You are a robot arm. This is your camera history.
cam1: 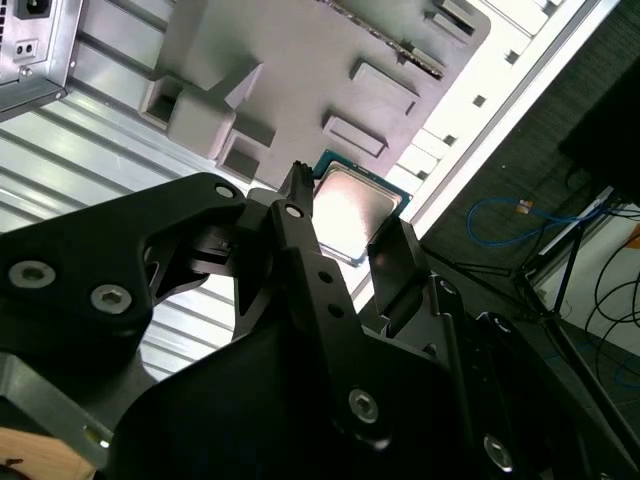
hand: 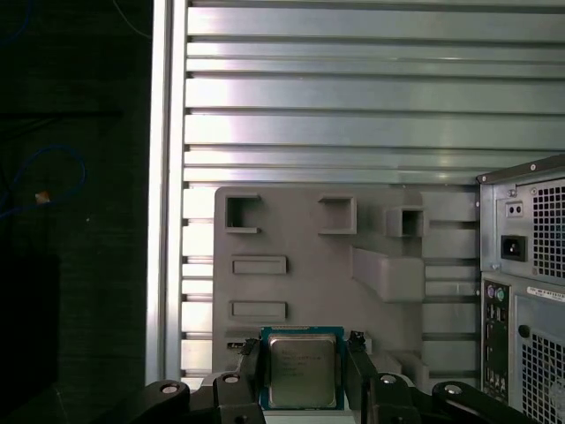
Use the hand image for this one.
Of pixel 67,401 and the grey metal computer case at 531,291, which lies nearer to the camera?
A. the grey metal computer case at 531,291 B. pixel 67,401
A. the grey metal computer case at 531,291
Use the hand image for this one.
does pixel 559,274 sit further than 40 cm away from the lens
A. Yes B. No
B. No
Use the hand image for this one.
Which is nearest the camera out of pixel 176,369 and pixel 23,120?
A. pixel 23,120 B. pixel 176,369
B. pixel 176,369
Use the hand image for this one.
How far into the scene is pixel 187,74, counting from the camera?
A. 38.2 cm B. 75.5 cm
A. 38.2 cm
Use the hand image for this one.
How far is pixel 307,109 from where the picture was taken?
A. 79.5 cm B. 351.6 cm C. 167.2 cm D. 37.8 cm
D. 37.8 cm
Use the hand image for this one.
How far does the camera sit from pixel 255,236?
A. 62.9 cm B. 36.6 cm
B. 36.6 cm
